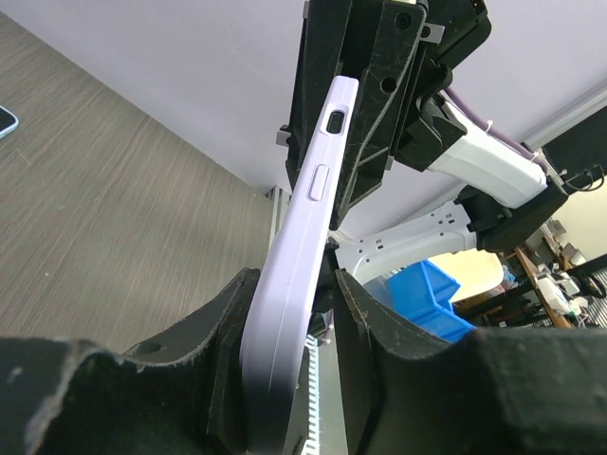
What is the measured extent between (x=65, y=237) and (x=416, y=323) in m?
0.73

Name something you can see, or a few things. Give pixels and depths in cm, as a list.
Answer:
- pale lilac phone case (318,171): 10.3 cm

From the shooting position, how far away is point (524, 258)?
286.5 centimetres

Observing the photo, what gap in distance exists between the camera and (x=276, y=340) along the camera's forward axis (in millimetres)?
76

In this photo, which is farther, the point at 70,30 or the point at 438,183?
the point at 438,183

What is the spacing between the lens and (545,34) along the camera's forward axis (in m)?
0.62

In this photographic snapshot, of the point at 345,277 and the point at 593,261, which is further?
the point at 593,261

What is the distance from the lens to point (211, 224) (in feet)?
2.08

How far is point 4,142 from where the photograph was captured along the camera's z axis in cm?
45.3

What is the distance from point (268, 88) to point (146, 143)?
0.797 feet

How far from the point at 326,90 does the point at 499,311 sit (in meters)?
4.03

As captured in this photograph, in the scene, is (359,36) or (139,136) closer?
(359,36)

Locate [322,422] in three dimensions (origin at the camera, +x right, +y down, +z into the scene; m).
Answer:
(0.028, 0.295, 0.567)

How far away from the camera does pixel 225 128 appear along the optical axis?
29.49 inches

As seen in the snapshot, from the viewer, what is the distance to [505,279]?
3241mm

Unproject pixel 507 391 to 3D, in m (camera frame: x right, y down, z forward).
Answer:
(0.018, 0.015, 0.033)

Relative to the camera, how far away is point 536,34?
0.62 meters
